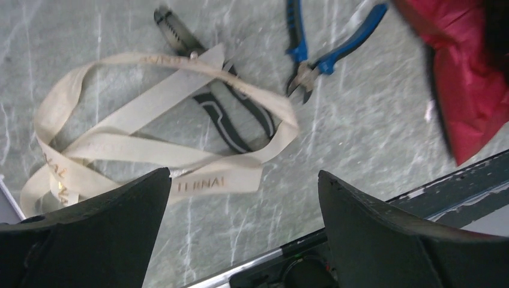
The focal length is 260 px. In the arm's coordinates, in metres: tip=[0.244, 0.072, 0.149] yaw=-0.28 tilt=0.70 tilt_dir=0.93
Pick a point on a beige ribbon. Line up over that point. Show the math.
Beige ribbon: at (214, 174)
Going straight down, the gripper lands at: (211, 131)
Error right in the picture: about 0.003 m
Error up in the picture: about -0.050 m
Picture right, in the arm's axes = (cos(yaw), sin(yaw)) = (cos(-0.28), sin(-0.28)) = (0.961, -0.276)
Picture up, in the arm's axes = (-sin(yaw), cos(yaw)) = (0.276, 0.961)
Move = error right * picture right + error up * picture up = 0.003 * (0.961, -0.276) + (-0.050) * (0.276, 0.961) = (-0.011, -0.049) m
Target = tip + move = (0.244, 0.072) + (-0.011, -0.049) = (0.233, 0.023) m
Length of the move = sqrt((-0.011)^2 + (-0.049)^2) = 0.050 m
Lined up before moving (within 0.02 m)? 0.050 >= 0.02, so no
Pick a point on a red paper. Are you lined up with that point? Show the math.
Red paper: at (446, 21)
Going straight down, the gripper lands at: (211, 131)
Error right in the picture: about 0.272 m
Error up in the picture: about 0.124 m
Picture right, in the arm's axes = (cos(yaw), sin(yaw)) = (cos(-0.28), sin(-0.28)) = (0.961, -0.276)
Picture up, in the arm's axes = (-sin(yaw), cos(yaw)) = (0.276, 0.961)
Move = error right * picture right + error up * picture up = 0.272 * (0.961, -0.276) + 0.124 * (0.276, 0.961) = (0.296, 0.044) m
Target = tip + move = (0.244, 0.072) + (0.296, 0.044) = (0.540, 0.116) m
Length of the move = sqrt(0.296^2 + 0.044^2) = 0.299 m
Lined up (within 0.02 m)? 0.299 >= 0.02, so no
